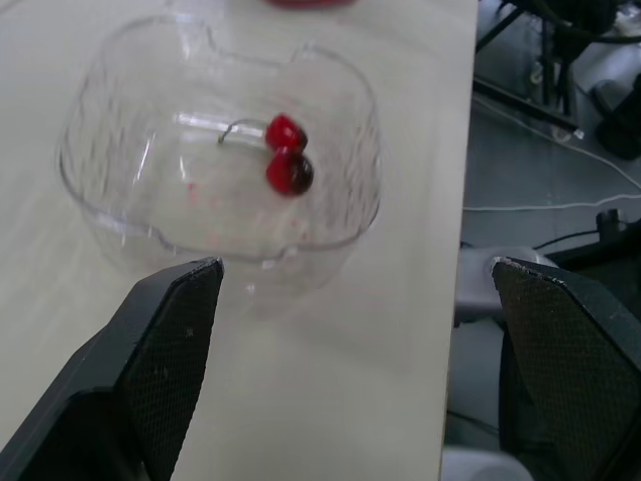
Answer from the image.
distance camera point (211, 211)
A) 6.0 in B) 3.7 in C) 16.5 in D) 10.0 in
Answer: D) 10.0 in
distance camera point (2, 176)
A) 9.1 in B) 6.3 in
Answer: A) 9.1 in
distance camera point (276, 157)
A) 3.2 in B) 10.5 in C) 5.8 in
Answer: B) 10.5 in
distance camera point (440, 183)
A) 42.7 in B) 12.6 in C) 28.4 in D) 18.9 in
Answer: B) 12.6 in
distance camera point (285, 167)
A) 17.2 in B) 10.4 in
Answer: B) 10.4 in
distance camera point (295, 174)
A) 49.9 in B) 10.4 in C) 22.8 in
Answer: B) 10.4 in
